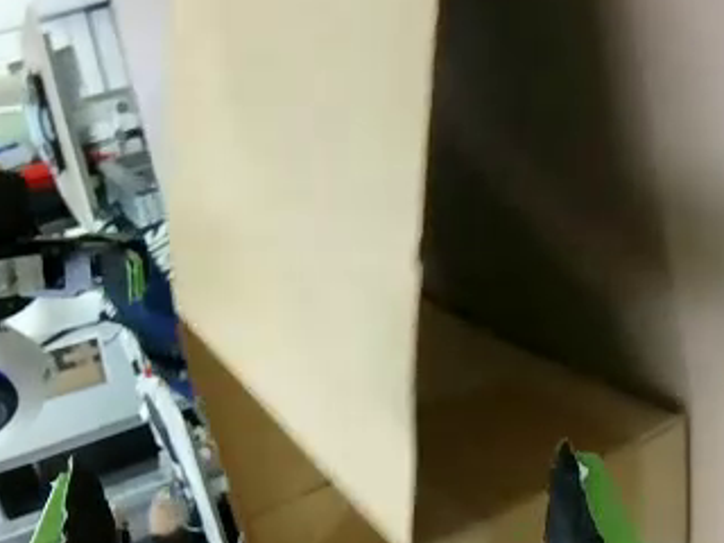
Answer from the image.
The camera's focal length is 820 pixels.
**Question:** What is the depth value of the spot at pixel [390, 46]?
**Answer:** 173 mm

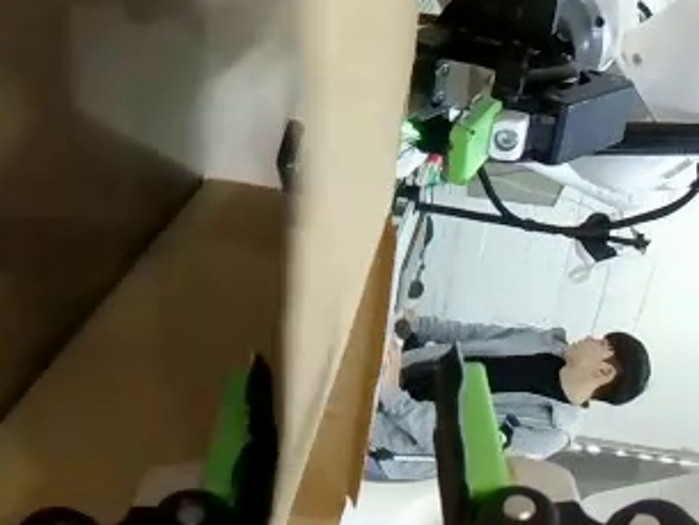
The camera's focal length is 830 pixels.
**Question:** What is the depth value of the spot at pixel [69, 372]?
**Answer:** 253 mm

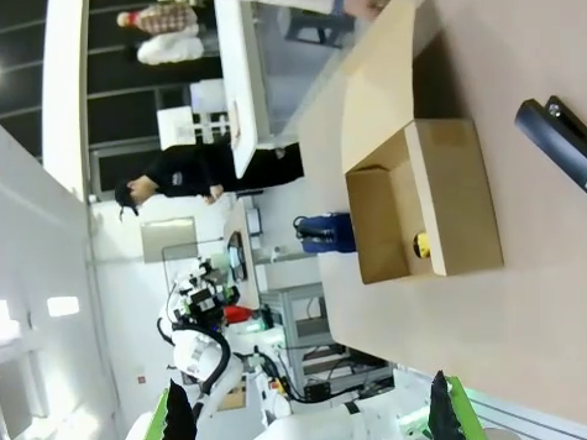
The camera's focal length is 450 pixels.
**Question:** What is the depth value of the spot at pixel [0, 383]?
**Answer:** 2321 mm

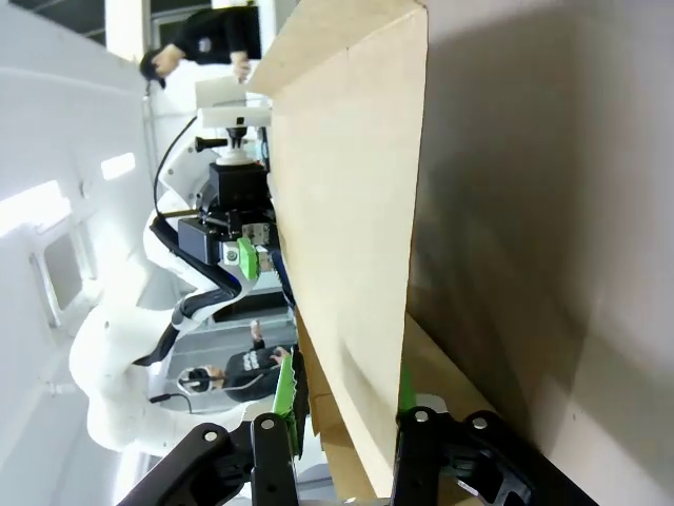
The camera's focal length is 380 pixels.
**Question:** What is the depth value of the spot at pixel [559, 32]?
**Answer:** 110 mm

